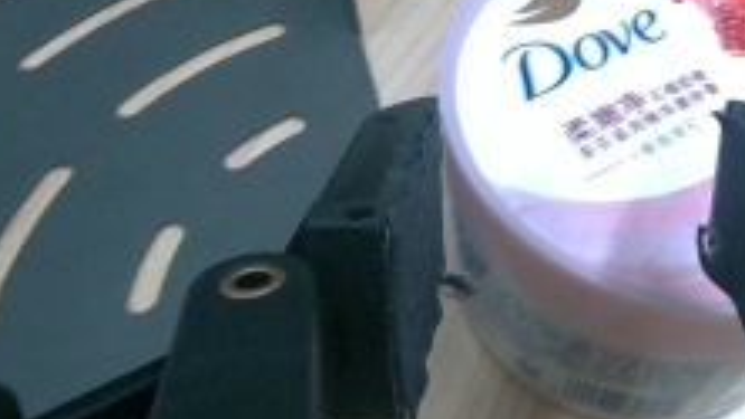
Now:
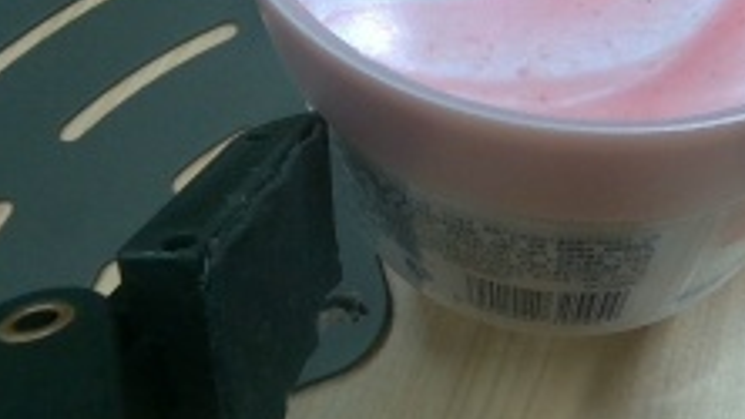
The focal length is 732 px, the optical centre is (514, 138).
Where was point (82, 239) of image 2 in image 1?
[140, 203]
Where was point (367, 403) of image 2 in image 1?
hidden
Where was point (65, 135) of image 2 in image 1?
[121, 111]
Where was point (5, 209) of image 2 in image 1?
[64, 173]
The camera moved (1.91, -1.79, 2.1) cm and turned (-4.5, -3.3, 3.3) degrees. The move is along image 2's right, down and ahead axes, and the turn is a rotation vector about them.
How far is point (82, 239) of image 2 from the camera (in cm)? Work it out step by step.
In image 1: (140, 203)
Lens distortion: small
With the camera's turn undone = (140, 203) rotated by (4.5, 3.3, -3.3) degrees = (196, 164)
Shift in x = 196 - 82 = 114 px
Pixels from centre = 196 - 514 = -318 px
Depth = (focal length · move right - pixels from centre · move ahead) / shift = (732 · 1.91 - (-318) · 2.1) / 114 = (1398.12 - (-667.8)) / 114 = 2065.92 / 114 = 18.1 cm
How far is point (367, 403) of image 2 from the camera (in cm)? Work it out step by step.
In image 1: hidden, so can't triangulate
Depth ≈ 15.9 cm
